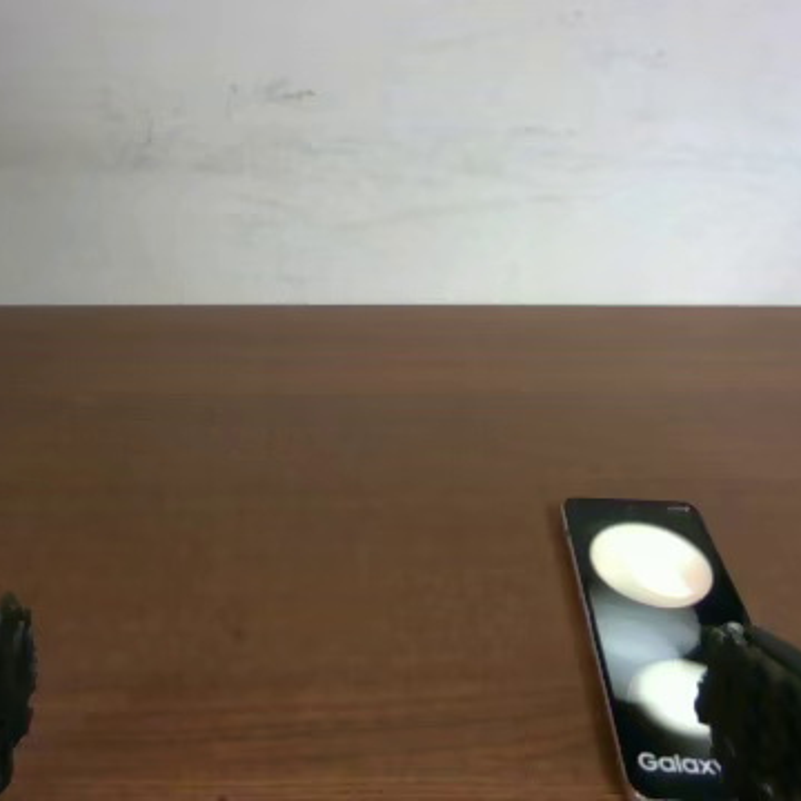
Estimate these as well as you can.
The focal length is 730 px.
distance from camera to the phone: 34 centimetres
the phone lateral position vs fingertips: 13 centimetres right
